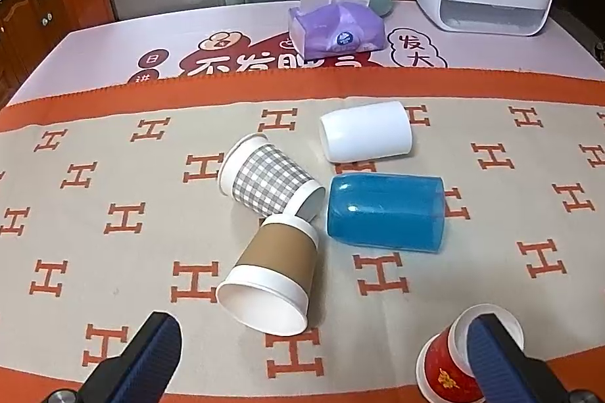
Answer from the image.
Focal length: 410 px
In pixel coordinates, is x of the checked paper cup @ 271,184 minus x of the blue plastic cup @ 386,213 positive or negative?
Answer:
Negative
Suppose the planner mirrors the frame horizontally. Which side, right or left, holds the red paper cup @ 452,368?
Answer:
Left
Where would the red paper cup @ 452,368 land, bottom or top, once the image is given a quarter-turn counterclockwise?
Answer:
Top
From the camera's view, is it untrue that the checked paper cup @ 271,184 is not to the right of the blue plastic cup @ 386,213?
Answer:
No
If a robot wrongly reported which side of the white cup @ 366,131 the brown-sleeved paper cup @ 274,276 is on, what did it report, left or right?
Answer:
Right
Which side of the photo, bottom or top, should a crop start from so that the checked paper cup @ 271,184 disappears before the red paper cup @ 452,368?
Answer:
Top
